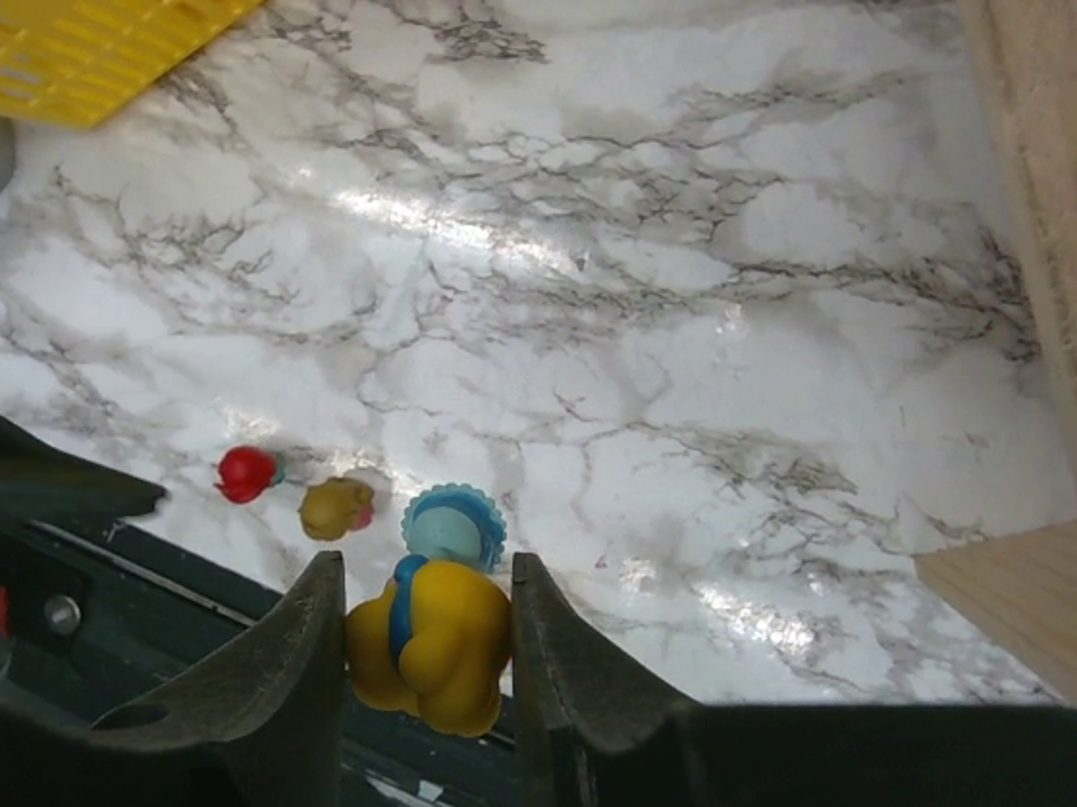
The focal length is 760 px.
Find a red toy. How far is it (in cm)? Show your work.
Pixel: (249, 470)
Endpoints: (220, 489), (272, 454)
Apparent size = √((272 − 220)² + (489 − 454)²) = 63 px
Physical size ≈ 3.8 cm
Distance from the camera = focal length × physical size / apparent size = 760 × 3.8 / 63 = 45.8 cm
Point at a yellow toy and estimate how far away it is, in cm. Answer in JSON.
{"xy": [428, 646], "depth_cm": 9.5}
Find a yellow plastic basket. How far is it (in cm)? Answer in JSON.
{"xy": [64, 62], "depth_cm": 41.9}
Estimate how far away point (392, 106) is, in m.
0.463
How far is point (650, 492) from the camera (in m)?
0.464
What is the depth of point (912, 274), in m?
0.415
